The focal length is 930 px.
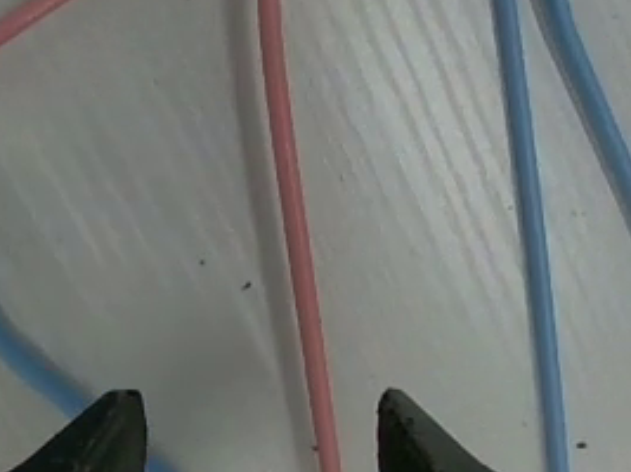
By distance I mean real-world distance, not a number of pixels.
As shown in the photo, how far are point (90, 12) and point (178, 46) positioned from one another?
0.017m

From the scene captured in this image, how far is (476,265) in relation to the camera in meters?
0.190

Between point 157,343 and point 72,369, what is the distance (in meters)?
0.017

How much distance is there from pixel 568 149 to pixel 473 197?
22 mm

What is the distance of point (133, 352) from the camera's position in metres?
0.176

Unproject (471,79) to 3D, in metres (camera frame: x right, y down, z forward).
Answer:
(0.030, -0.030, 0.185)

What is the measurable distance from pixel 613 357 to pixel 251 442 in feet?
0.261

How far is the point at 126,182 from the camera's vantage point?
172mm

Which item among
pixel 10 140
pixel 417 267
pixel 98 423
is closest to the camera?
pixel 98 423

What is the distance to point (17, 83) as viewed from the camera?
0.540 ft

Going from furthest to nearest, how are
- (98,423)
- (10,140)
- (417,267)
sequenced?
(417,267), (10,140), (98,423)

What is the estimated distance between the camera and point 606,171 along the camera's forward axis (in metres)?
0.194

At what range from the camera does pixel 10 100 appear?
165 mm

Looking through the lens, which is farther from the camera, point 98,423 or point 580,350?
point 580,350

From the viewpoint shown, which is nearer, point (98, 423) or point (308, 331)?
point (98, 423)

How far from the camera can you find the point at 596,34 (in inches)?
7.46

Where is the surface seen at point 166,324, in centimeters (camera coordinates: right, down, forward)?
(-2.9, 1.7, 17.7)

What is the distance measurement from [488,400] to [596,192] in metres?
0.048

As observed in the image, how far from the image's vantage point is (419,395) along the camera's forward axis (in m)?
0.191

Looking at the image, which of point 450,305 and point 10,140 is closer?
point 10,140

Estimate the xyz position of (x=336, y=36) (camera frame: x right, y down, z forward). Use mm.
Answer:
(4, -37, 177)

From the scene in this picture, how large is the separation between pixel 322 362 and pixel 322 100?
0.168ft

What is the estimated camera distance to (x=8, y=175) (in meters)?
0.166
